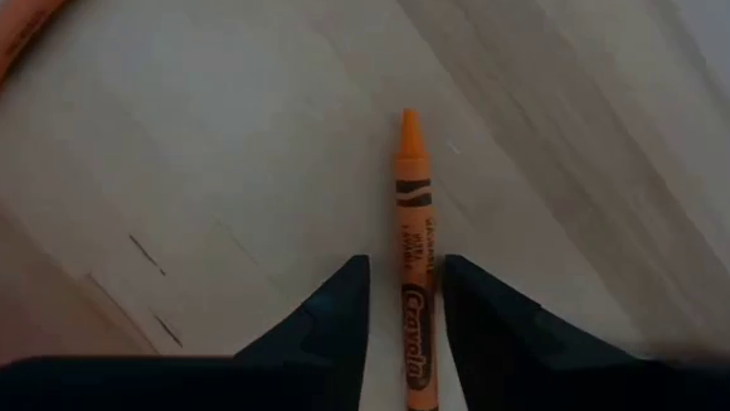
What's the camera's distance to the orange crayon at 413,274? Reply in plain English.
The orange crayon at 413,274 appears at a camera distance of 100 millimeters.
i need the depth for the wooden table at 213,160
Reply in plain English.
The wooden table at 213,160 has a depth from the camera of 103 millimeters.
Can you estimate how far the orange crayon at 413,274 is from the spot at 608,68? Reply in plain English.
Between the spot at 608,68 and the orange crayon at 413,274, the distance is 68 millimeters.
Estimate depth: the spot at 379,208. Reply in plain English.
The spot at 379,208 has a depth from the camera of 104 millimeters.
